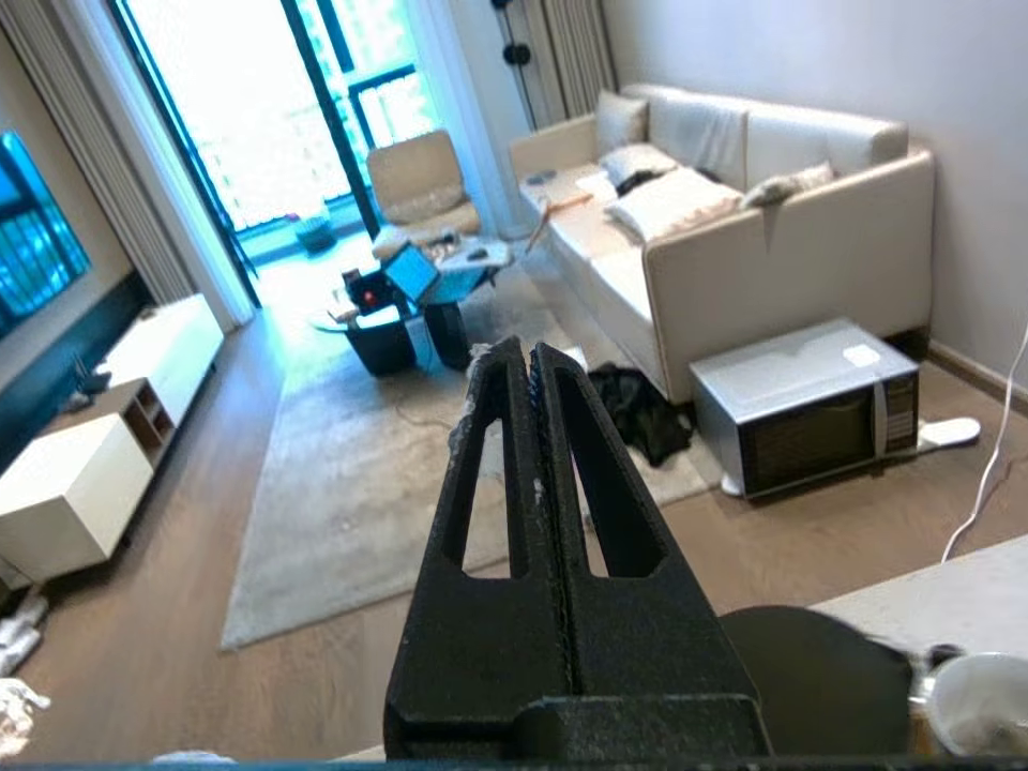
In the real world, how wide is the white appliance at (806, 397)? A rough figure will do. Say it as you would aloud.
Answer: Fifty-five centimetres.
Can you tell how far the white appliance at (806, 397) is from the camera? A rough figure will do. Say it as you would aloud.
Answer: One hundred seventy-two centimetres.
